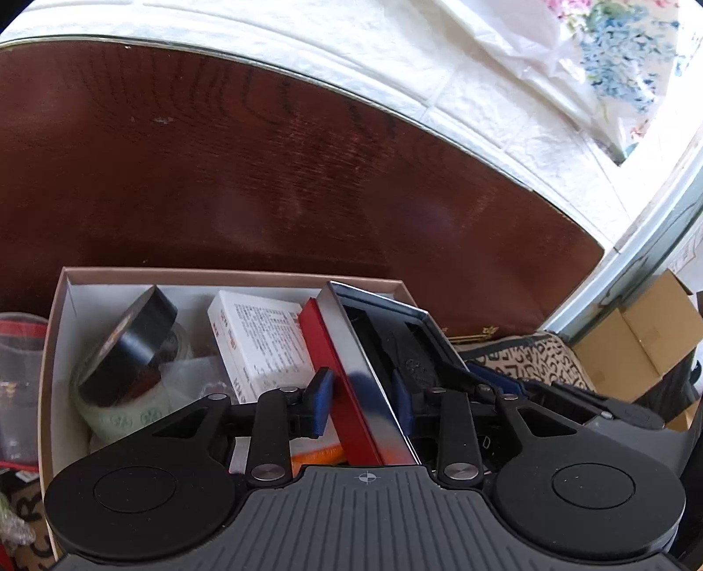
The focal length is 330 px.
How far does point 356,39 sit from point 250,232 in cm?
13.6

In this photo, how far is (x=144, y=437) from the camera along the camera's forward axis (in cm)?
6.3

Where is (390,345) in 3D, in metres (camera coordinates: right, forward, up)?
(0.014, 0.172, -0.025)

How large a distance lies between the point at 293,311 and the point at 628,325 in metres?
1.320

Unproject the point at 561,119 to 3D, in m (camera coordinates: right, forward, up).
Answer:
(0.196, 0.247, 0.178)

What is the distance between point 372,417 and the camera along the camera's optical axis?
0.134 metres

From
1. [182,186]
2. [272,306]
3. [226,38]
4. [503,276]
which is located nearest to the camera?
[226,38]

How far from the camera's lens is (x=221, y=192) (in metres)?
0.166

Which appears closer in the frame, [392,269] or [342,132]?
[342,132]

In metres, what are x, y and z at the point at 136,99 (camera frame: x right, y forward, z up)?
(-0.108, 0.105, 0.094)

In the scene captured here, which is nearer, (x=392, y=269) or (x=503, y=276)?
(x=392, y=269)

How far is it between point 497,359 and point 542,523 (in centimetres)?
46.3

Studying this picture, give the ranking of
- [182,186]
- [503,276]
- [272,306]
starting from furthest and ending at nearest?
1. [503,276]
2. [272,306]
3. [182,186]

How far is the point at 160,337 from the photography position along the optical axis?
5.51 inches

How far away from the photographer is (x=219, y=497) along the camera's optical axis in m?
0.050

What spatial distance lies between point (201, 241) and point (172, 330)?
5.9 centimetres

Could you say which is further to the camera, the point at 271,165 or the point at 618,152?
the point at 618,152

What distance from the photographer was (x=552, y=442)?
64mm

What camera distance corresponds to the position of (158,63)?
0.318 feet

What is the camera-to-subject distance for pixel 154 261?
0.582 ft

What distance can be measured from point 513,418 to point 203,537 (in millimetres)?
80

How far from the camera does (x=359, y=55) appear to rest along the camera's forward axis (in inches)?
6.02

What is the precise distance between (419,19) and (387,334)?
192 millimetres
